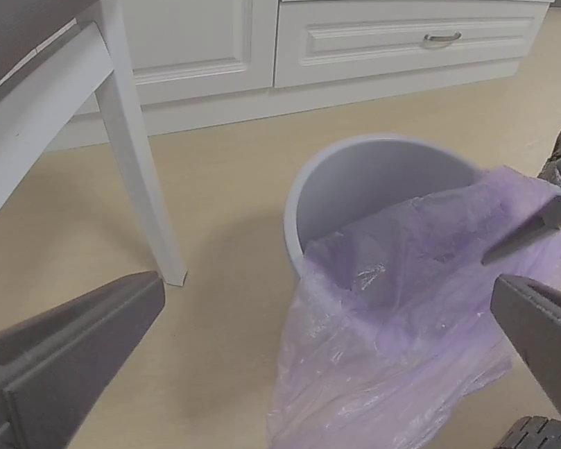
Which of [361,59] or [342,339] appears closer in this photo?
[342,339]

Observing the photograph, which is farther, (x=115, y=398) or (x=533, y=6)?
(x=533, y=6)

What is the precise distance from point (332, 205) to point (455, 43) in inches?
24.19

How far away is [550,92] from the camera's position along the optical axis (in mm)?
863

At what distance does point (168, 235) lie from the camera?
0.419m

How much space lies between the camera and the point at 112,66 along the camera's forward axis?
0.230 metres

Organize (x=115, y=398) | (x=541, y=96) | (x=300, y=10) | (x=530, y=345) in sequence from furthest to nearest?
(x=541, y=96)
(x=300, y=10)
(x=115, y=398)
(x=530, y=345)

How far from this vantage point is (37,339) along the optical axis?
0.221 ft

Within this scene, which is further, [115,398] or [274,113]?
[274,113]

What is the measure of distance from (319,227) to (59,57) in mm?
301

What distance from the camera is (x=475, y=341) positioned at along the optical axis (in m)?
0.241

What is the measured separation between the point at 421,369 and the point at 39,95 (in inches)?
11.18

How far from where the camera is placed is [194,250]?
0.557 m

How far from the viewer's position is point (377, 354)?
24.0 cm

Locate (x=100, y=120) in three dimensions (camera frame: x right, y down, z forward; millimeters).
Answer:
(-335, -172, 614)

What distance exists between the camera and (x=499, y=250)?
230 mm

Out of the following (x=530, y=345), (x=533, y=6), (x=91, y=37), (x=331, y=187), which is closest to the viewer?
(x=530, y=345)

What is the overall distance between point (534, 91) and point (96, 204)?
3.795ft

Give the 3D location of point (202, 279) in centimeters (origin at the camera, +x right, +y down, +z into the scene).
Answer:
(-11.1, 8.0, 53.1)

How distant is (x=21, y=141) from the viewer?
0.165 meters

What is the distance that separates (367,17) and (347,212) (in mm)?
412

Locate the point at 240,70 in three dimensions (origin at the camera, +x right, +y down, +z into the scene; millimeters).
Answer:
(-78, -272, 607)

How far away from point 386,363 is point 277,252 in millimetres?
337
